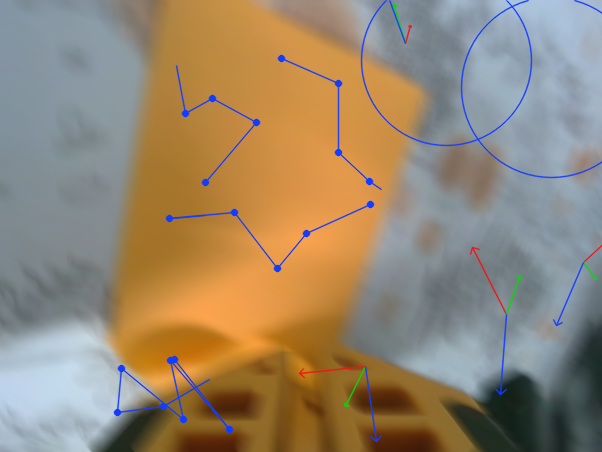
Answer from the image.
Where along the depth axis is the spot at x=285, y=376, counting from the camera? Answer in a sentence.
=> Its depth is about 7.8 cm.
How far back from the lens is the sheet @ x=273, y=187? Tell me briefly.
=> Estimated at 11.9 cm.
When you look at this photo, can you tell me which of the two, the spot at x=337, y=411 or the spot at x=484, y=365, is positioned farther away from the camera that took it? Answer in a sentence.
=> The spot at x=484, y=365 is further away.
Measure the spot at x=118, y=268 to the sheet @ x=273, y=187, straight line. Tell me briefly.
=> Straight line: 5.1 cm.
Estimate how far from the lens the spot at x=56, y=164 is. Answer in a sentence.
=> It's roughly 7.9 cm from the lens.
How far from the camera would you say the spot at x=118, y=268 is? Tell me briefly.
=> Close to 9.5 cm.
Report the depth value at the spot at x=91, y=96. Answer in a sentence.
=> The spot at x=91, y=96 sits about 7.9 cm away.
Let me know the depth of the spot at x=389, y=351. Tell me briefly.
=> 20.5 cm.
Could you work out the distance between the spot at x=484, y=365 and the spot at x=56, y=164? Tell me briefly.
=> About 37.1 cm, straight-line.
